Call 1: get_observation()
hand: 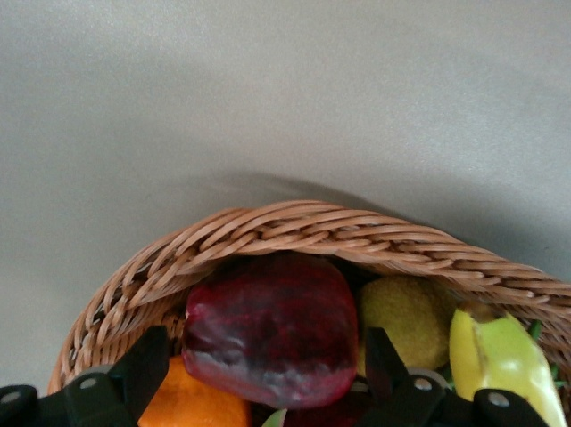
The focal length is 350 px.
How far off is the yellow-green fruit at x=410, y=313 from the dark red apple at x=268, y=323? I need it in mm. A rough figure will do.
66 mm

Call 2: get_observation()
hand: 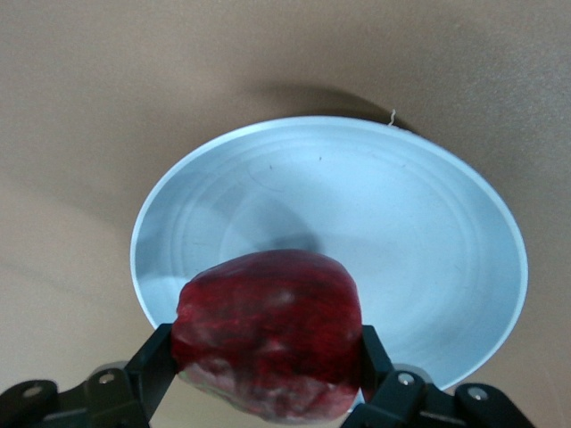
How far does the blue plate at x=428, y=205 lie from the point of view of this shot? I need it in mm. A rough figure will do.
166 mm

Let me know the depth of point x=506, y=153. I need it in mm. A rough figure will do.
155 mm

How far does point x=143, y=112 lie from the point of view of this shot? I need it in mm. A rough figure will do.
162 mm

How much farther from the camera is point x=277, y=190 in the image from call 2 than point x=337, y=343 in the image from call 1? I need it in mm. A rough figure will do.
39 mm

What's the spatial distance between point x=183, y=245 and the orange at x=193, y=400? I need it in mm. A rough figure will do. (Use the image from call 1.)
74 mm

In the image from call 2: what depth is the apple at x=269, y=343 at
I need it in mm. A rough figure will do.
126 mm

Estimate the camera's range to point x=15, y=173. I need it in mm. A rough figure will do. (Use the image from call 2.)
188 mm

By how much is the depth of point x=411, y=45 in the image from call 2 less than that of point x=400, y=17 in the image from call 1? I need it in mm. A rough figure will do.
33 mm

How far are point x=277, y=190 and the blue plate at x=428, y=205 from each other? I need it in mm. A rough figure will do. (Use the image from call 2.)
74 mm

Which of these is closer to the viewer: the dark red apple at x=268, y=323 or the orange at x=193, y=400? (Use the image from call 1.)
the dark red apple

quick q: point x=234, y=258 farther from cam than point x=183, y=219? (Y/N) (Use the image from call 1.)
N

